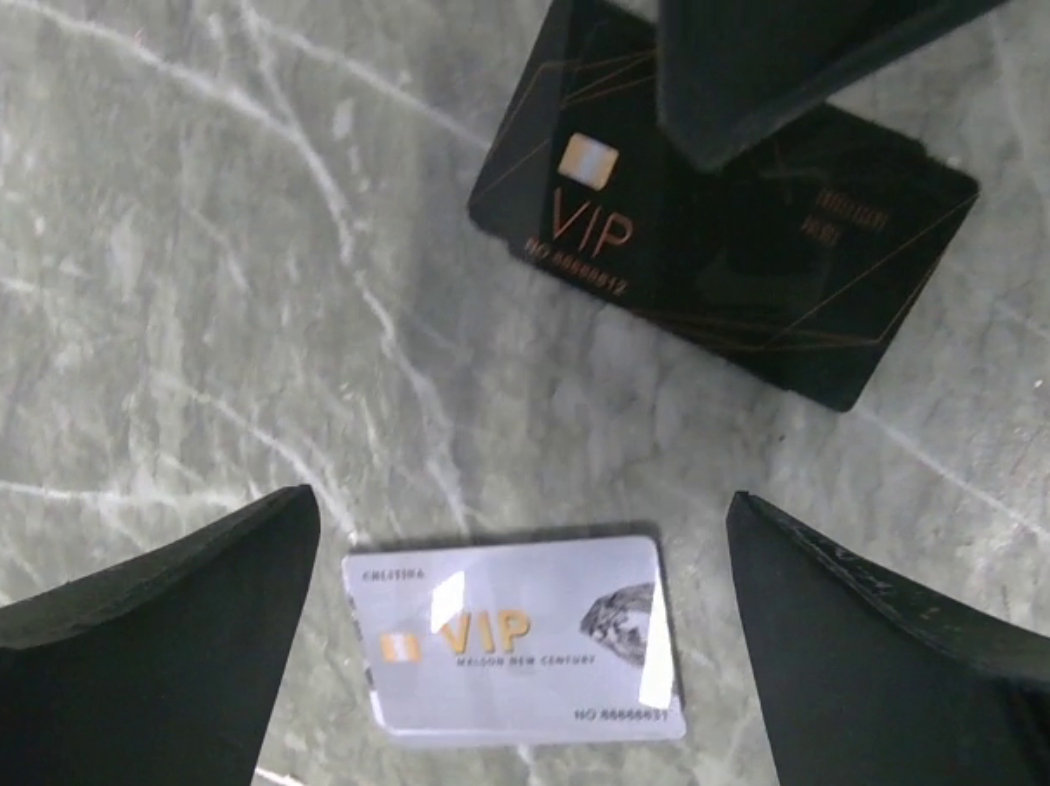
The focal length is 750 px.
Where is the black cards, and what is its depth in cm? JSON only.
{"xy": [721, 227], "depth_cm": 16.2}
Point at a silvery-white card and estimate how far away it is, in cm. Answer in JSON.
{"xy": [520, 639], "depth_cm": 19.7}
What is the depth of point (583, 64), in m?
0.162
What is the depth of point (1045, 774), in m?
0.055
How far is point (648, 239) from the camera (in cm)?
16.7
